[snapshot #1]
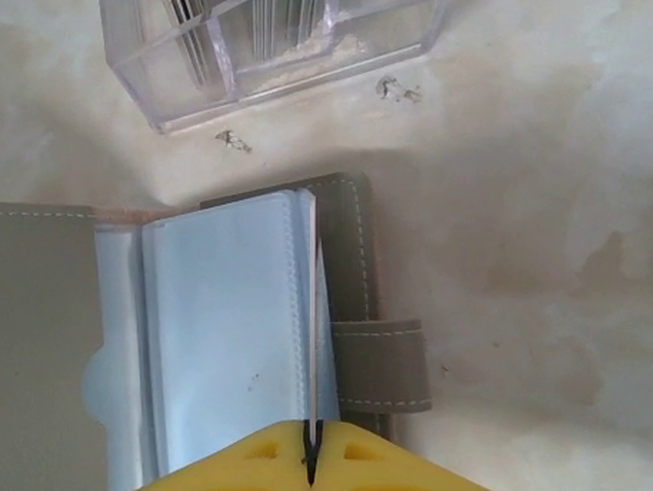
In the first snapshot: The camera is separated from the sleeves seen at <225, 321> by 14.4 cm.
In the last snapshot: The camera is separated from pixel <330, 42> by 15.4 cm.
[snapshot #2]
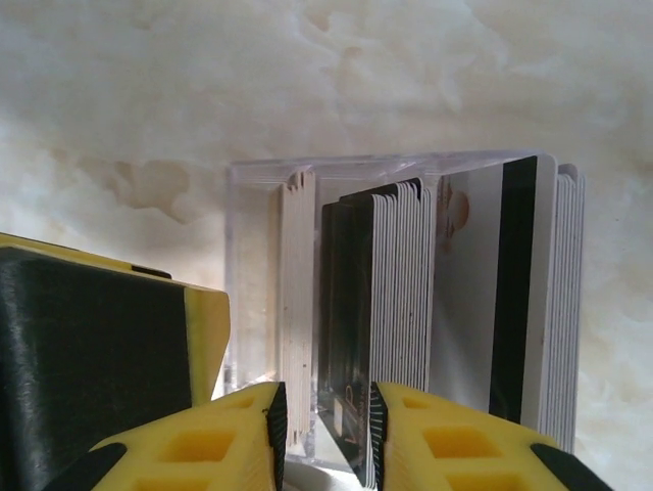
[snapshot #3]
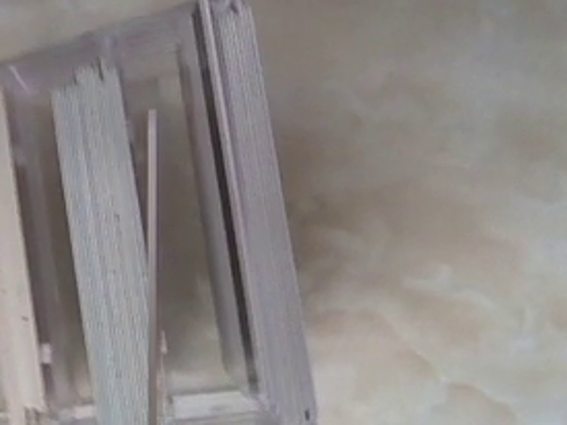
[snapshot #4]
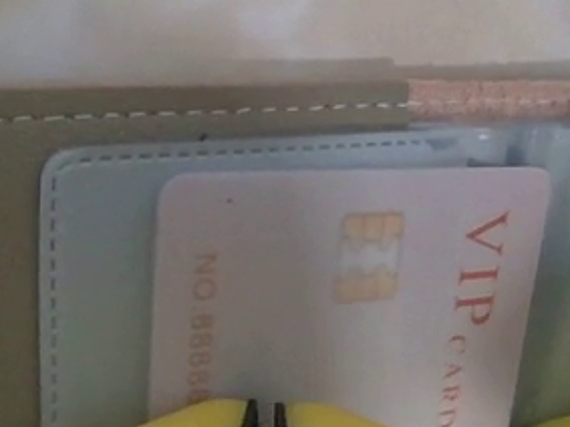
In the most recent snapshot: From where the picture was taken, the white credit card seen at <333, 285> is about 10.1 cm away.
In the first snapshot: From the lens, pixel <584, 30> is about 15.2 cm away.
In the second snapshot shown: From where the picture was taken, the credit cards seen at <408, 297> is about 11.1 cm away.
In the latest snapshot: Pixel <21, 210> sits 8.2 cm from the camera.
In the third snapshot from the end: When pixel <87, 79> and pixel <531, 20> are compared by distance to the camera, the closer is pixel <531, 20>.
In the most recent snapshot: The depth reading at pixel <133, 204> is 8.7 cm.
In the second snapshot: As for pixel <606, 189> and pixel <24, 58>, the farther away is pixel <24, 58>.
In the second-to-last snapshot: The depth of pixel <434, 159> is 23.8 cm.
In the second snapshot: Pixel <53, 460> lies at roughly 7.5 cm from the camera.
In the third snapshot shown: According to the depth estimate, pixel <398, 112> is 23.9 cm from the camera.
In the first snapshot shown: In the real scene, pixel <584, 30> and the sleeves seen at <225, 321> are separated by 12.3 cm, point to point.
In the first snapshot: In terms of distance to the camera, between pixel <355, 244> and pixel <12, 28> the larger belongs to pixel <12, 28>.
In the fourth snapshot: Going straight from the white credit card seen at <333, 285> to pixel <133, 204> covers 2.8 cm.
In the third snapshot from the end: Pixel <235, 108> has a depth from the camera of 18.7 cm.
